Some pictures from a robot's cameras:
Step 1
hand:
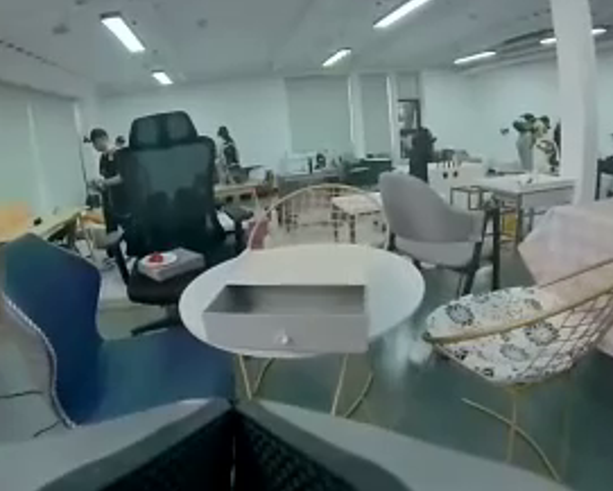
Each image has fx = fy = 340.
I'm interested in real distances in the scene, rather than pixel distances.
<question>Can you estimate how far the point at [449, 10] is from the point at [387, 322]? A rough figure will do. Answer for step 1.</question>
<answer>5.3 m</answer>
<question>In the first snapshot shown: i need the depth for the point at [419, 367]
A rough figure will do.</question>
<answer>1.4 m</answer>
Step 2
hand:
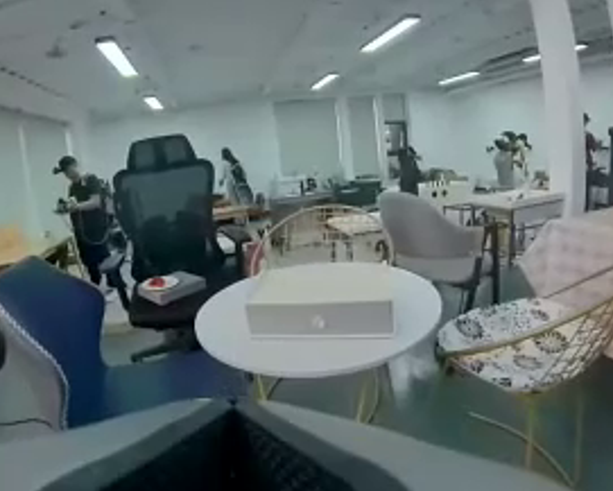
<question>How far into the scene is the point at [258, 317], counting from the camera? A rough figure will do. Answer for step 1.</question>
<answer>0.5 m</answer>
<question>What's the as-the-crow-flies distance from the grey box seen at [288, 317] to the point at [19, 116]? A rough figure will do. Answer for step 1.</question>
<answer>5.1 m</answer>
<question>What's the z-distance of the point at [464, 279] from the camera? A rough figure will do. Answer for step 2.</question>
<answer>1.4 m</answer>
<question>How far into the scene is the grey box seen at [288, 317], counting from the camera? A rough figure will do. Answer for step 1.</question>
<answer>0.5 m</answer>
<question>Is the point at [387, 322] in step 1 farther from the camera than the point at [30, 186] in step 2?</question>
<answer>no</answer>
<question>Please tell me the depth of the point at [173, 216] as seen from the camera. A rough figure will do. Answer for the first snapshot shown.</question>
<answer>1.6 m</answer>
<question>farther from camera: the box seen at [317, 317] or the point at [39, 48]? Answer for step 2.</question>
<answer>the point at [39, 48]</answer>
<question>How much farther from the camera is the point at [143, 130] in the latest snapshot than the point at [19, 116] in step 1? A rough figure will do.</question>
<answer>1.5 m</answer>
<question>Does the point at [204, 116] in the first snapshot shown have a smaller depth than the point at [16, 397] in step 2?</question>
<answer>no</answer>
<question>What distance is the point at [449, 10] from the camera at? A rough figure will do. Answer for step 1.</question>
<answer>4.1 m</answer>
